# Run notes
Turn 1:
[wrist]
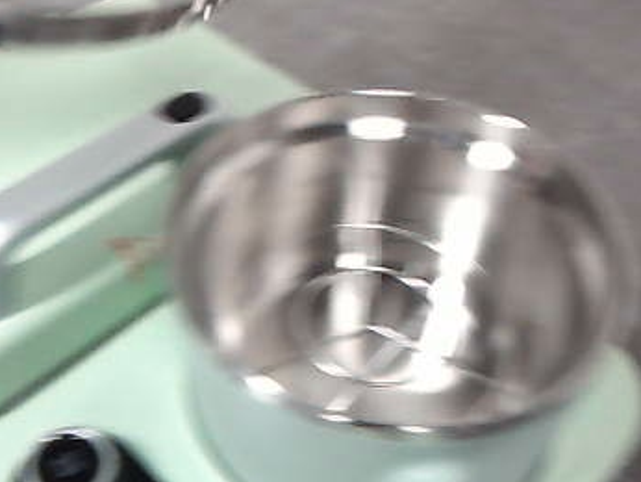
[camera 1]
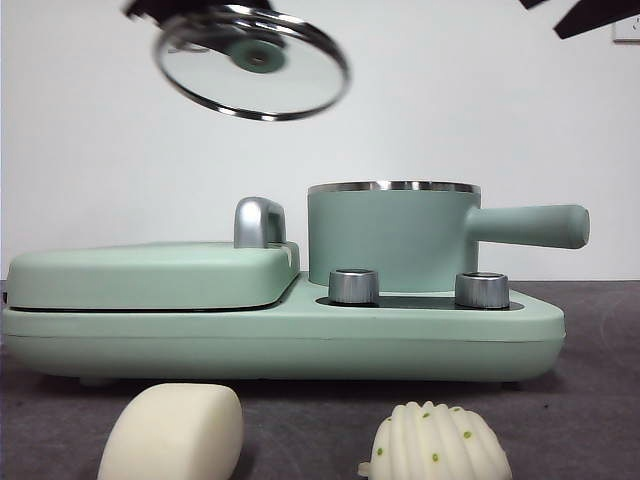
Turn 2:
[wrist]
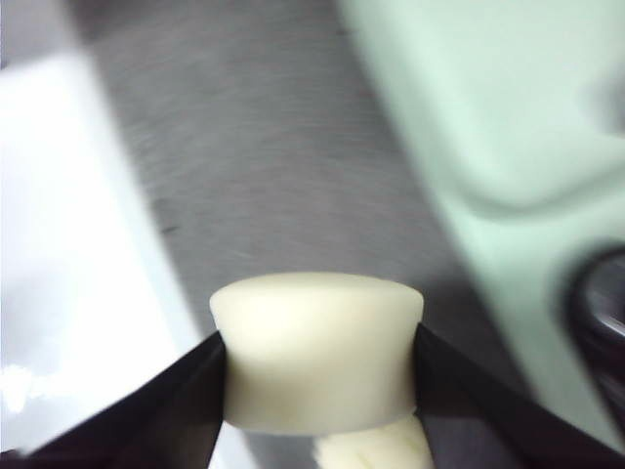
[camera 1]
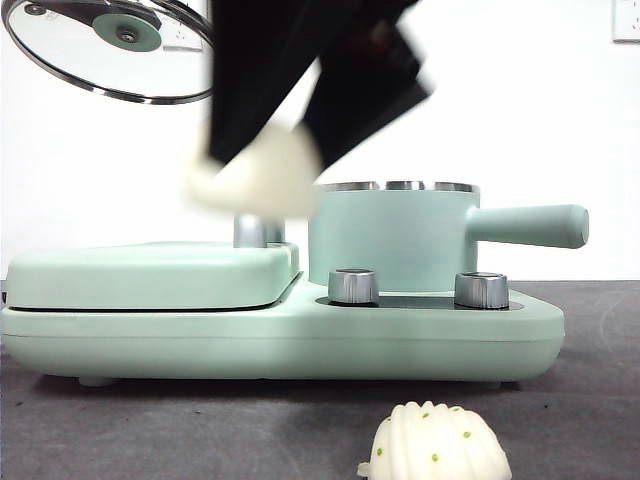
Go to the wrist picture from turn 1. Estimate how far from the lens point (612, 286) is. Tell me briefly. Roughly 0.286 meters from the viewpoint.
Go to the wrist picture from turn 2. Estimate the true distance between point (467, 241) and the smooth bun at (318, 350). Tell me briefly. I get 0.116 meters.
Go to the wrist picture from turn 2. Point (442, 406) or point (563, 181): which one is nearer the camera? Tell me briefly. Pretty sure it's point (442, 406).
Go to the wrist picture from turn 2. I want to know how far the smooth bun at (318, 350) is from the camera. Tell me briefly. Estimated at 0.096 meters.
